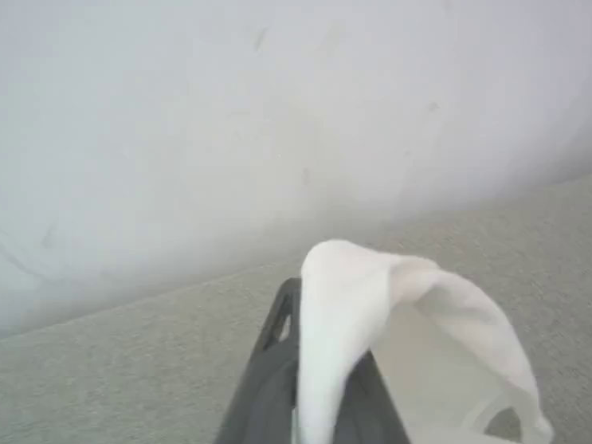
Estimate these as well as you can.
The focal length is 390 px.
- estimated depth of the surface at (251, 114): 12.0 inches
- depth of the surface at (13, 104): 9.9 inches
- the surface at (251, 114) distance from the surface at (285, 29): 2.6 inches
